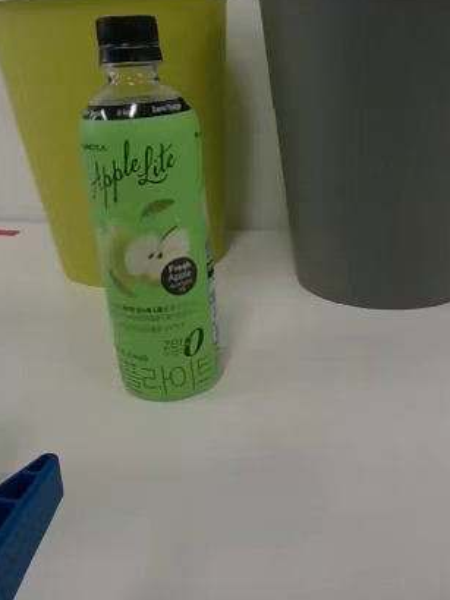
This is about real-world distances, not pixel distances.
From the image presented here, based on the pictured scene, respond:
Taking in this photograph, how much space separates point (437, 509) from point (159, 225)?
0.191 meters

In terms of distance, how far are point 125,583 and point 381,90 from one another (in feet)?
1.015

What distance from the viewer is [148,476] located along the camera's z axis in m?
0.289

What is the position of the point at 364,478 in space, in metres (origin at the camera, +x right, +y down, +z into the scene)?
(0.068, 0.087, 0.274)

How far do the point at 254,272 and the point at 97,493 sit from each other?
0.285 m

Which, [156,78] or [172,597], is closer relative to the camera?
[172,597]

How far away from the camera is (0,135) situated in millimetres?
686

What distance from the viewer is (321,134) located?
1.285 ft

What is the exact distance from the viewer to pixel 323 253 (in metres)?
0.440

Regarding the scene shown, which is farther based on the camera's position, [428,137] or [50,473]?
[428,137]

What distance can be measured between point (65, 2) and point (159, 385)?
0.271 meters

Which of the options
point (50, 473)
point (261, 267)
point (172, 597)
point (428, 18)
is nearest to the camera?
point (50, 473)

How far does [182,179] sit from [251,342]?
5.80 inches

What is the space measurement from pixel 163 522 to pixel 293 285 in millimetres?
271

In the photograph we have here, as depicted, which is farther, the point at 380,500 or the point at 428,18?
the point at 428,18

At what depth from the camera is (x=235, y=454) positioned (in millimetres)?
298

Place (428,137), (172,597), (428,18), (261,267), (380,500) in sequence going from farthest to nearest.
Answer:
(261,267), (428,137), (428,18), (380,500), (172,597)

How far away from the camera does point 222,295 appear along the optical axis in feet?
1.584

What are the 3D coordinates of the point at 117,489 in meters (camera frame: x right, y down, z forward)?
(-0.051, 0.091, 0.283)

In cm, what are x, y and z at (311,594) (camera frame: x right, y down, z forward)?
(3.3, 11.4, 21.9)

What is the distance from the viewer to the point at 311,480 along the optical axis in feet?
0.906

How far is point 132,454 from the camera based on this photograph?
306 millimetres

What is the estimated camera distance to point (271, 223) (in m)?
0.631
